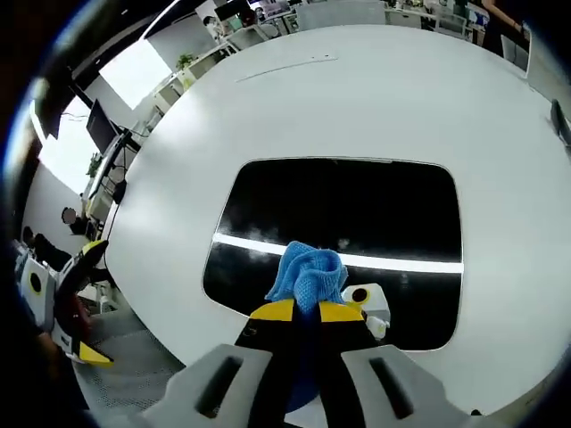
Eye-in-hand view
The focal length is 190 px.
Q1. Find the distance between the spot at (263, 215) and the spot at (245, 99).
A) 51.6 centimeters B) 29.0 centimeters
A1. B

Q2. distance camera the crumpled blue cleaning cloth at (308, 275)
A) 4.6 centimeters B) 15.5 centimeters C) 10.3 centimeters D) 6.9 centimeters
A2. C

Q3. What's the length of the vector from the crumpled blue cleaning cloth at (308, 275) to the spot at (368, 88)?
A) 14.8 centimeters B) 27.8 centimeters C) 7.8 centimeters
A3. B

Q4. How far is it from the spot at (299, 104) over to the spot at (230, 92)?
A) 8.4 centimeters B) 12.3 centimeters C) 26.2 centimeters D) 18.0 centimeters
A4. C

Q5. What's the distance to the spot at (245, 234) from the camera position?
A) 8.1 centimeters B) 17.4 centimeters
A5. B

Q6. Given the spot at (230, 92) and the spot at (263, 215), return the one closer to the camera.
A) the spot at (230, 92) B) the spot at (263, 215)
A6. B

